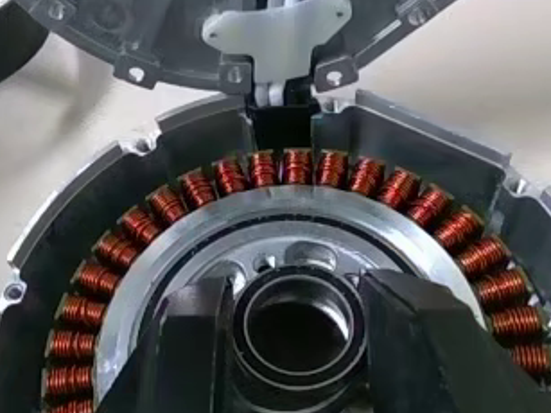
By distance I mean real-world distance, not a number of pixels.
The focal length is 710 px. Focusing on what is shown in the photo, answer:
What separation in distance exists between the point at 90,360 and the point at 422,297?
52mm

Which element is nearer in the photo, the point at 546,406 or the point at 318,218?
the point at 546,406

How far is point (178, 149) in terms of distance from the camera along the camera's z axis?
0.123 metres

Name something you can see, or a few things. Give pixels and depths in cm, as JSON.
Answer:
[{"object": "motor housing", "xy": [97, 311], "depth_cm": 11.1}]

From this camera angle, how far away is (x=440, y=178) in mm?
121

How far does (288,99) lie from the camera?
0.122m

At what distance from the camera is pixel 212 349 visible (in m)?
0.078

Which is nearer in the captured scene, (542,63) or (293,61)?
(293,61)

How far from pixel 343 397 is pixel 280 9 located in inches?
2.28

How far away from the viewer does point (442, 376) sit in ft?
0.242

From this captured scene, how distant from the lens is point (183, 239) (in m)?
0.112

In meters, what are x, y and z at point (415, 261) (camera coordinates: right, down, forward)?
(0.021, 0.008, 0.107)

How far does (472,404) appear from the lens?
7.0 centimetres

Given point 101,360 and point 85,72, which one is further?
point 85,72

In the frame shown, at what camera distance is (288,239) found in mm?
109

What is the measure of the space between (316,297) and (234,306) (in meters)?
0.013

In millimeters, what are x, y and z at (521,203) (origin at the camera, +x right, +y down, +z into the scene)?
(38, 0, 113)
